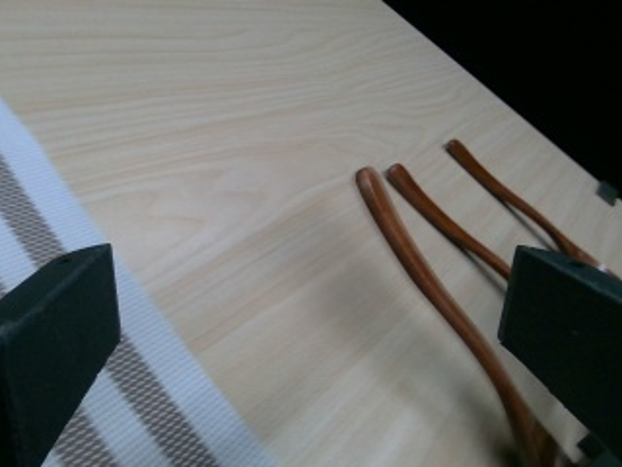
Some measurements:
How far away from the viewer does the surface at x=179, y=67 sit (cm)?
Maybe 24.9 cm.
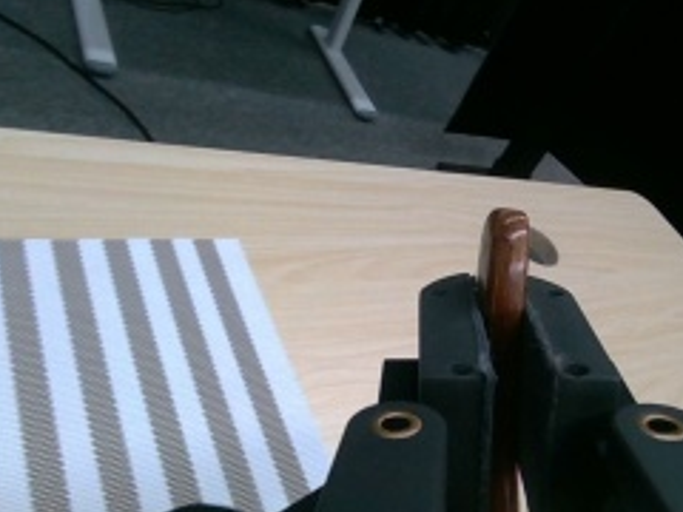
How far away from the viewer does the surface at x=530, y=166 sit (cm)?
Maybe 176.3 cm.
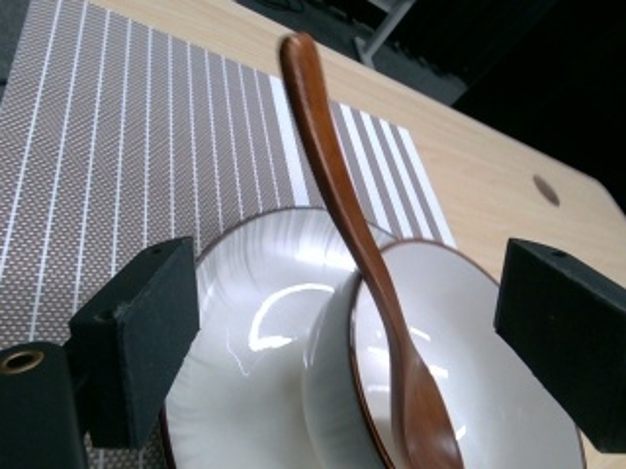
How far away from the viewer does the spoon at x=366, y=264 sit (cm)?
Maybe 13.6 cm.
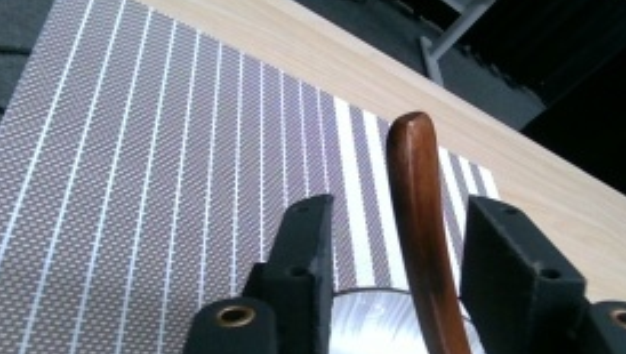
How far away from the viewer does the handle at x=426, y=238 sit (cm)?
Maybe 8.2 cm.
